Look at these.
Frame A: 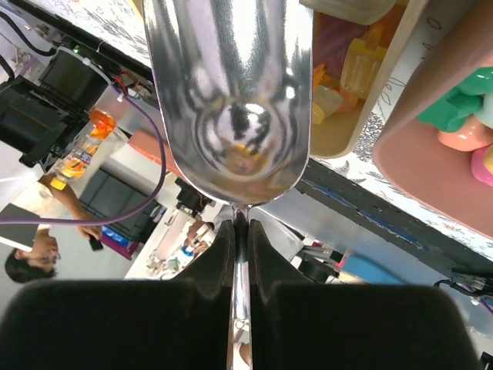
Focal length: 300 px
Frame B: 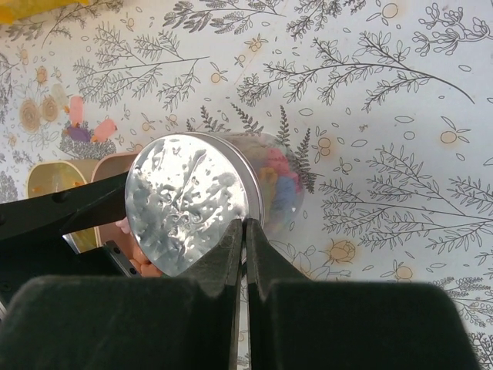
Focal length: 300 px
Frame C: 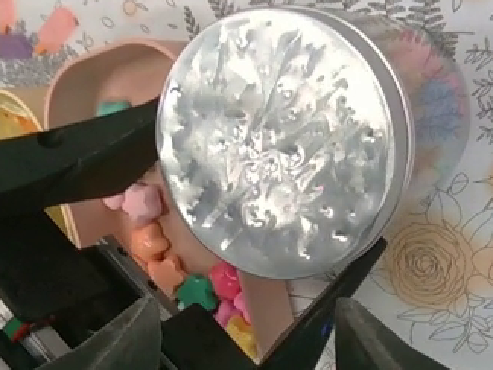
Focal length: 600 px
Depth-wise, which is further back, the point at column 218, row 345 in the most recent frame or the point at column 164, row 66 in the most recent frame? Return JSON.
{"answer": "point at column 164, row 66 in the most recent frame"}
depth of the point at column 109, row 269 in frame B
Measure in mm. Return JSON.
{"answer_mm": 220}
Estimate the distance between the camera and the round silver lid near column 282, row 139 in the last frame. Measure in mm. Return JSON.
{"answer_mm": 181}
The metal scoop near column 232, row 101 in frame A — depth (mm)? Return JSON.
{"answer_mm": 112}
